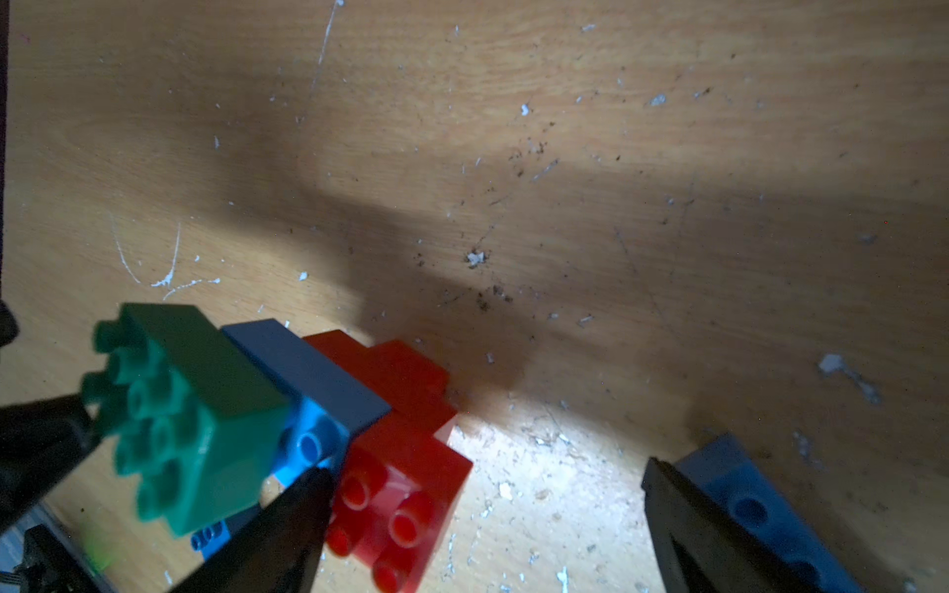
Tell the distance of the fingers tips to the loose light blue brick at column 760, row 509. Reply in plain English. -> The Euclidean distance from the gripper fingertips to the loose light blue brick at column 760, row 509 is 0.070 m.
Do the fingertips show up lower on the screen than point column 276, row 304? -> Yes.
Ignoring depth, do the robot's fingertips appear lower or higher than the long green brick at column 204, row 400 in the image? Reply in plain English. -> The robot's fingertips are lower in the image.
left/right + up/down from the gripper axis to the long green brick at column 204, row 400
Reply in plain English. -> The horizontal and vertical correction to target the long green brick at column 204, row 400 is 0.065 m left and 0.032 m up.
